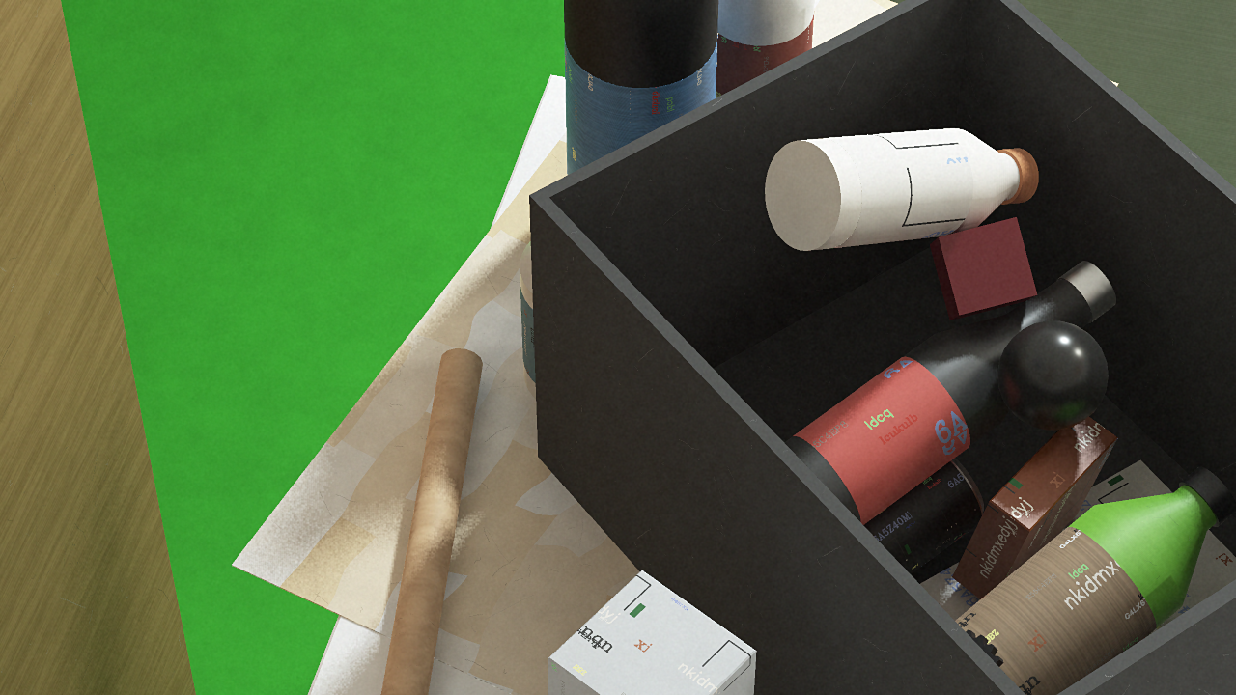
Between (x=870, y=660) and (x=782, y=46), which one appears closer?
(x=870, y=660)

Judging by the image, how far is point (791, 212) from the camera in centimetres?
155.3

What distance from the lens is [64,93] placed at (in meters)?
2.05

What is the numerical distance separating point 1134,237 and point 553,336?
323mm

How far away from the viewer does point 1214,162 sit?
2.26 m

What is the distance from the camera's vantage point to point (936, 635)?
4.558ft

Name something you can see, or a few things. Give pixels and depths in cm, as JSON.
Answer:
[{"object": "bottle", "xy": [933, 401], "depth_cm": 158.2}]

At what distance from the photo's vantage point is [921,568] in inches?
65.73

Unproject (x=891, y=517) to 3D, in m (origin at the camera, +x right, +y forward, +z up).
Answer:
(0.147, 1.612, -0.091)

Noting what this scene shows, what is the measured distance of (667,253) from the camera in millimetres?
1655

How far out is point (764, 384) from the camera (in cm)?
175.4

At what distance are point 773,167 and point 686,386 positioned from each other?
0.14 m

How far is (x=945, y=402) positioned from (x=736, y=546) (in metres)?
0.14

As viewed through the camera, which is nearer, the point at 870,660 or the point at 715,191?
the point at 870,660

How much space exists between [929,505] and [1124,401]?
0.18 meters

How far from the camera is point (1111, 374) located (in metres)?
1.73

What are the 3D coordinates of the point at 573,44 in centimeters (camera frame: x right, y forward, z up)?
(-2.5, 170.4, 17.1)

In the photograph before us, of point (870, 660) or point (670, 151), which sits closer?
point (870, 660)
